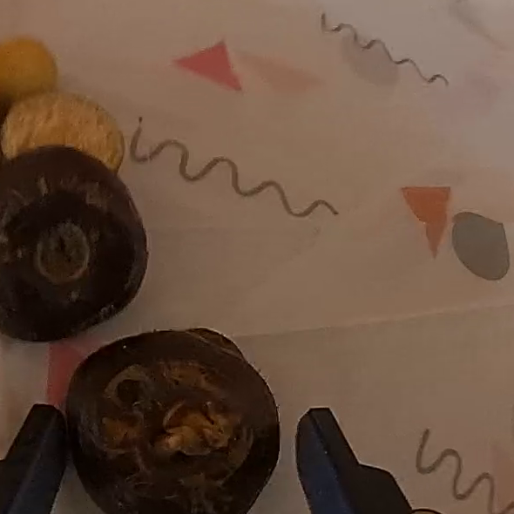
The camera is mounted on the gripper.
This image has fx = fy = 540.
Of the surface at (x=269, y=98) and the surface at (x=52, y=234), the surface at (x=269, y=98) is lower.
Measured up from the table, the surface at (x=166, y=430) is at 24 mm.
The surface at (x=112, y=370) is 18 mm above the table.
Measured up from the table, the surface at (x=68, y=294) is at 18 mm.
